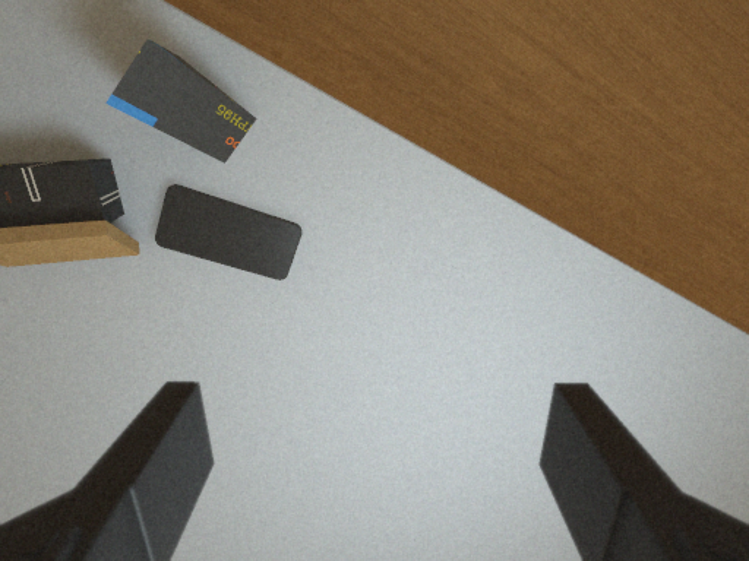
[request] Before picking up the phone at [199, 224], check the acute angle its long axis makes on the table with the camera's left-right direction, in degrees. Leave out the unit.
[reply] 22
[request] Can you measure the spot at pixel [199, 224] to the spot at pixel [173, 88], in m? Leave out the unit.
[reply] 0.15
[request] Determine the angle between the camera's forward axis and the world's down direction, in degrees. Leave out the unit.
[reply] 24
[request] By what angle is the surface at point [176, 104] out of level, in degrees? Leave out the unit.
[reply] 51
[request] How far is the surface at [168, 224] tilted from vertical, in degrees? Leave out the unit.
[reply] 89
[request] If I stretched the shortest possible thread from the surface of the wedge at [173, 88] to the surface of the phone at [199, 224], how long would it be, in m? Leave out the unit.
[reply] 0.04
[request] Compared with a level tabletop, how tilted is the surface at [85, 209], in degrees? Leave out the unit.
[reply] 0
